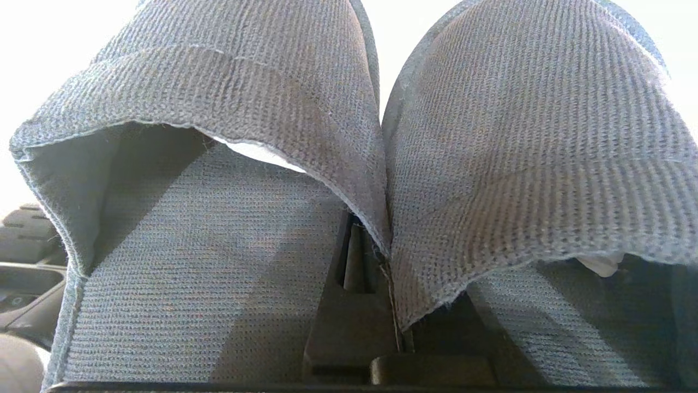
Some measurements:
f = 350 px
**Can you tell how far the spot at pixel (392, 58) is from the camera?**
Somewhere near 0.379 m.

